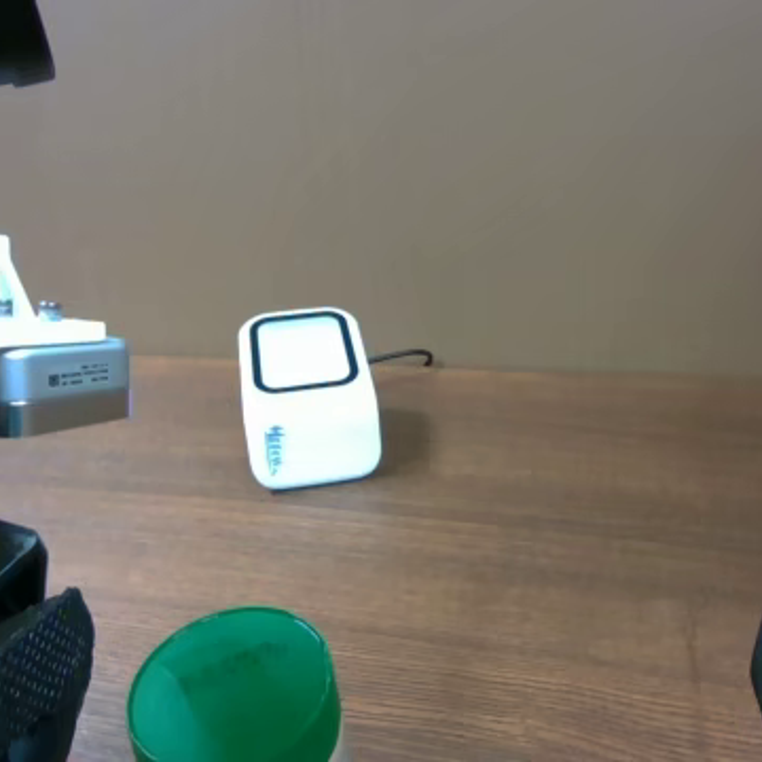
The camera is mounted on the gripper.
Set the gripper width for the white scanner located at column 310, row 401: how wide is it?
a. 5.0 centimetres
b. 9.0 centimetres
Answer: b
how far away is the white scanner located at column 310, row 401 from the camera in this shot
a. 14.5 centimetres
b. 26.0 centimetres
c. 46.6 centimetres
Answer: c
